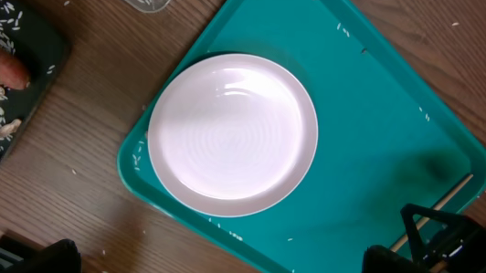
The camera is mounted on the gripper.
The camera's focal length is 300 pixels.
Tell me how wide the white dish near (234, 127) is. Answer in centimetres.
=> 19.0 cm
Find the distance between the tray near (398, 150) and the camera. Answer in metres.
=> 0.375 m
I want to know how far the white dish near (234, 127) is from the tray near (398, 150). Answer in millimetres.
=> 216 mm
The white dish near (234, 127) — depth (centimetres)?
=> 33.6 cm
